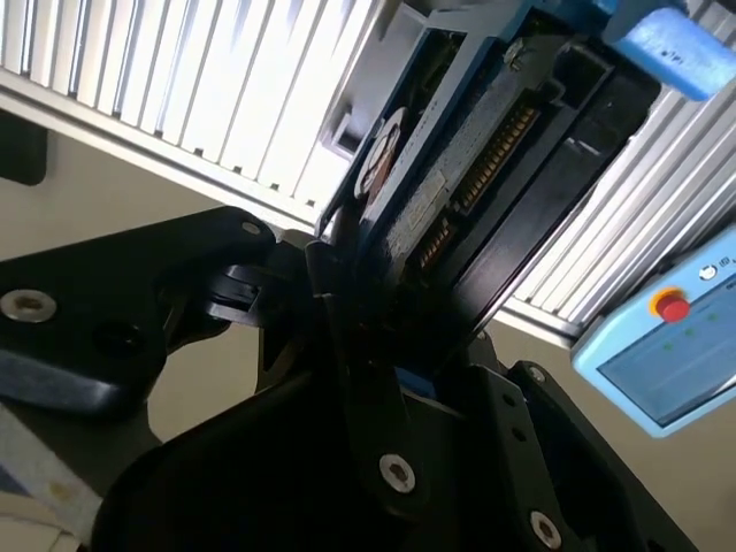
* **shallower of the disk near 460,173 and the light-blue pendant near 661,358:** the disk
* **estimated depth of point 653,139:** 17 inches
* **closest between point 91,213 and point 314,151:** point 314,151
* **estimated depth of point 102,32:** 16 inches
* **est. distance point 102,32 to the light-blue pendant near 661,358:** 26 inches
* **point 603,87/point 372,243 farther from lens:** point 372,243
